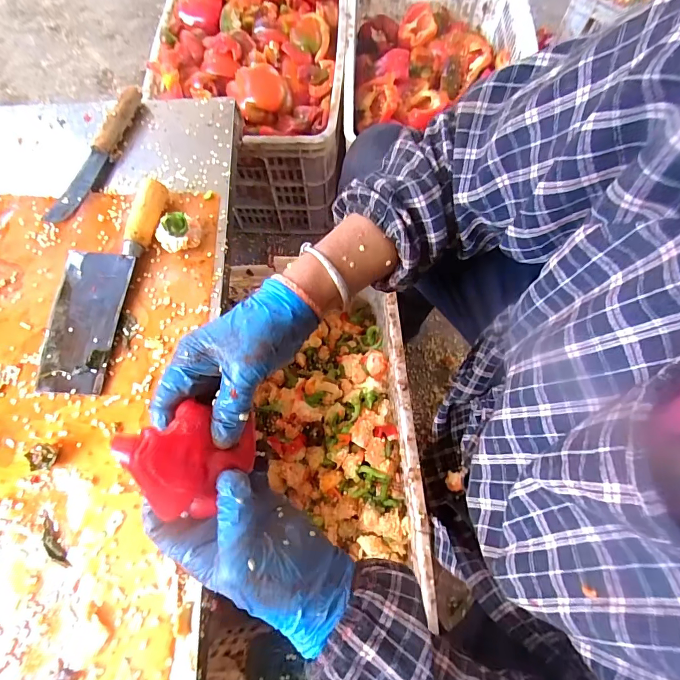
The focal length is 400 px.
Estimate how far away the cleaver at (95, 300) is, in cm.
46.4
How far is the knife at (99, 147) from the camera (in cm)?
53.6
